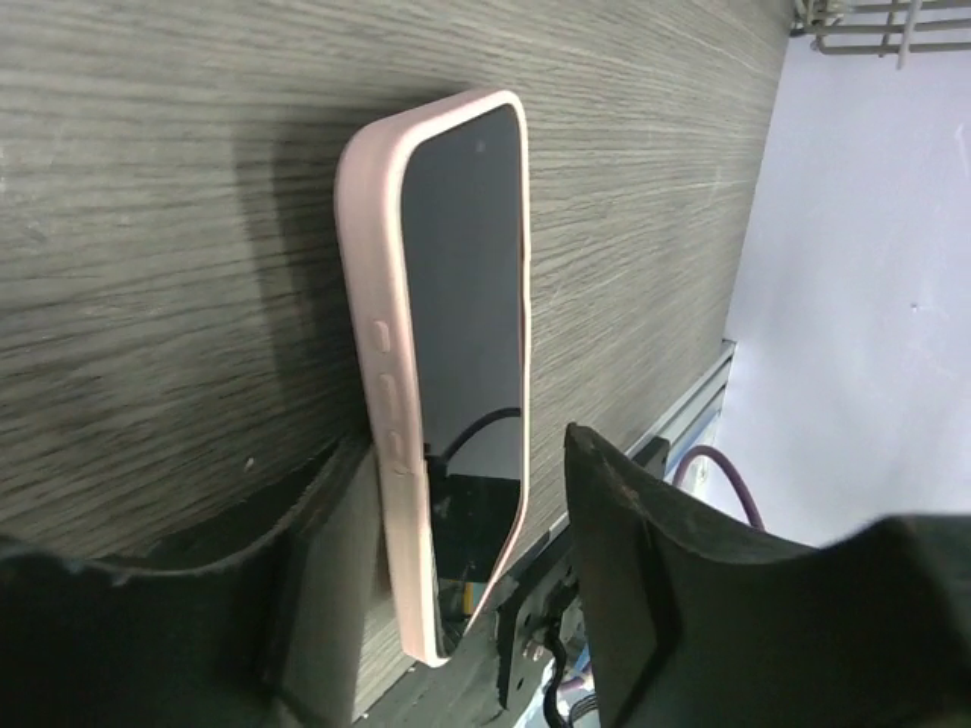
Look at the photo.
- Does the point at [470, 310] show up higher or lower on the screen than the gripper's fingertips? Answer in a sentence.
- The point at [470, 310] is higher in the picture.
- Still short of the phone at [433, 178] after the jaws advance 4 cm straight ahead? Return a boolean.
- false
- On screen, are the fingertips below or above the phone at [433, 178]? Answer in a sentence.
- The fingertips appear below the phone at [433, 178] in the picture.
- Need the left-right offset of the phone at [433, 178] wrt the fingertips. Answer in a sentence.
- The arm's lateral step to align the jaws with the phone at [433, 178] is 0.7 cm left.
